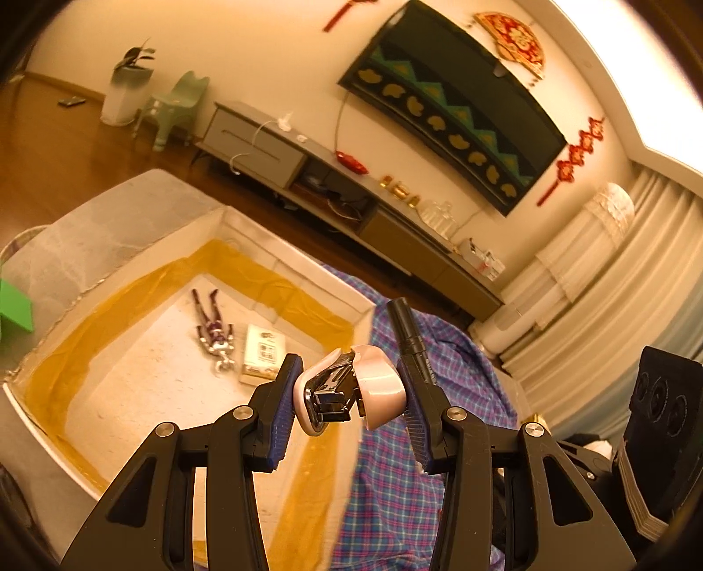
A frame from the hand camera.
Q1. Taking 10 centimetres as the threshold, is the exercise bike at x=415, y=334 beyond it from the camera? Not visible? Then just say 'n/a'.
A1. n/a

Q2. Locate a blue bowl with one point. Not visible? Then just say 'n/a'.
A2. n/a

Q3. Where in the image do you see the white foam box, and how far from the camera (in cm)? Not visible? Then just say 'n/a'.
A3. x=303, y=264, 31.2 centimetres

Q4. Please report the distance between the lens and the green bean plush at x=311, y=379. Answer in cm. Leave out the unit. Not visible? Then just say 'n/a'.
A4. n/a

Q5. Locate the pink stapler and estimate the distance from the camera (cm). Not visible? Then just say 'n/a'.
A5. x=378, y=387, 9.8 centimetres

